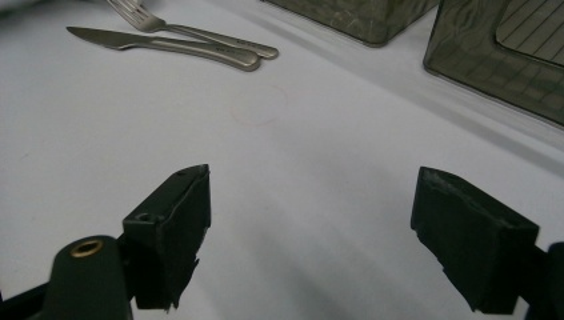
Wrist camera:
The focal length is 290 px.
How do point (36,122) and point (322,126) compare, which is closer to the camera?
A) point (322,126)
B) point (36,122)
A) point (322,126)
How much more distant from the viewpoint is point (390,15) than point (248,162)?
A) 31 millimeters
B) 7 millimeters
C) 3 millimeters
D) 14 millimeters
A) 31 millimeters
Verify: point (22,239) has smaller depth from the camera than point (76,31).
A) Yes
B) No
A) Yes
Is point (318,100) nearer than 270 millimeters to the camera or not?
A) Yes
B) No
A) Yes
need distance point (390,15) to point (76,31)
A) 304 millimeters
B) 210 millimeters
A) 304 millimeters
